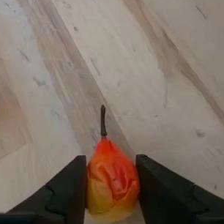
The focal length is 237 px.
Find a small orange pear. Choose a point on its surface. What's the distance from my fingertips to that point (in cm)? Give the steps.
Where the fingertips would meet: pixel (109, 164), depth ≈ 10.9 cm
Small orange pear: pixel (109, 183), depth ≈ 9.2 cm
Ahead = object depth − fingertip depth = 9.2 − 10.9 = -1.7 cm
Right of the fingertips ≈ -0.2 cm
Down from the fingertips ≈ 0.5 cm
Distance = √(ahead² + right² + down²) = √((-1.7)² + (-0.2)² + 0.5²) = 1.8 cm
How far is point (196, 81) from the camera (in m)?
0.119
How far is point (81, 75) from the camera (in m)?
0.135
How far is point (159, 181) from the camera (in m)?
0.077
